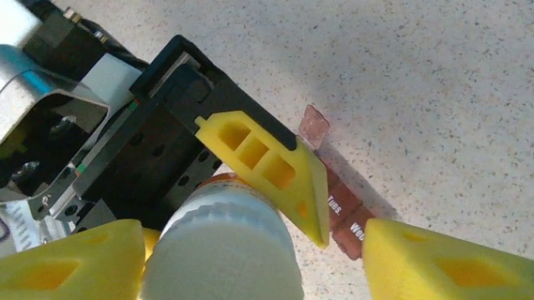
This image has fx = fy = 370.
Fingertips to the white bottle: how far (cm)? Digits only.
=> 1.0
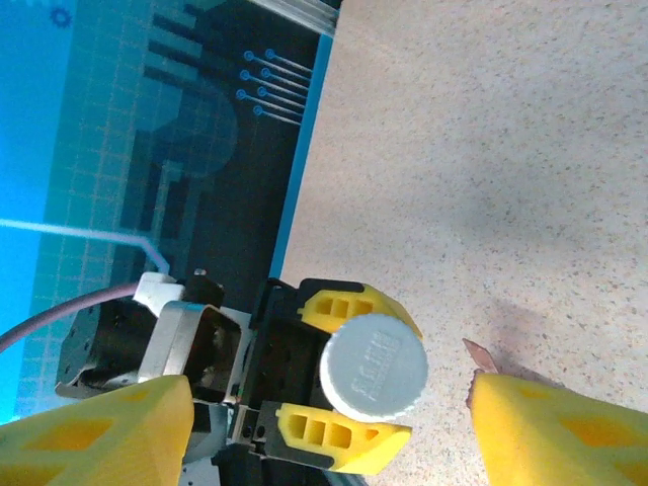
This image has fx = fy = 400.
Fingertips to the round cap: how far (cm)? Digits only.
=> 6.4
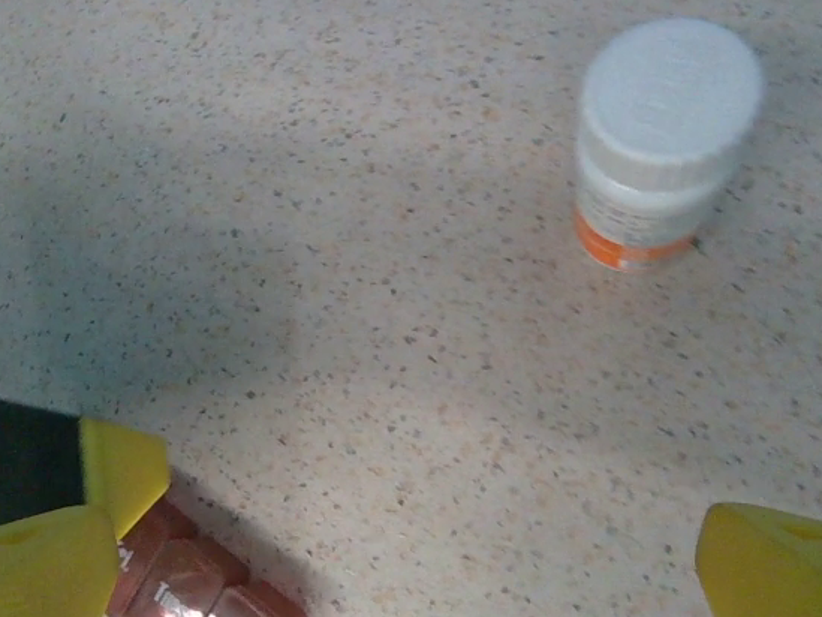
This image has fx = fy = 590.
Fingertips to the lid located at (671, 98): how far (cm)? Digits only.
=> 11.8
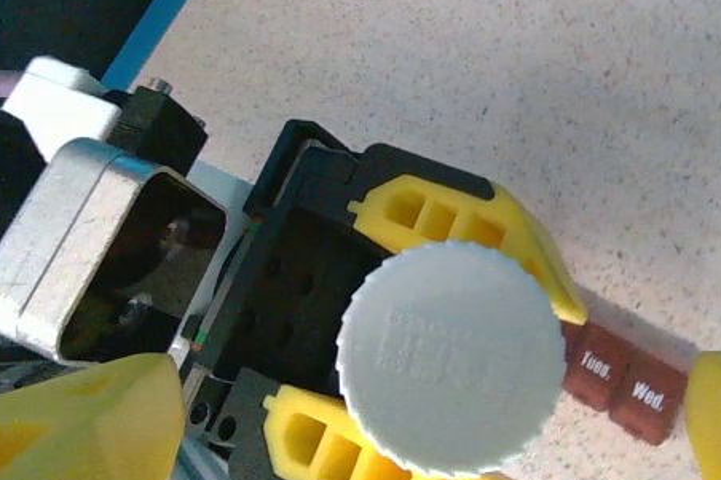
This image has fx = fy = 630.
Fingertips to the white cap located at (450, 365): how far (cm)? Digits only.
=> 1.7
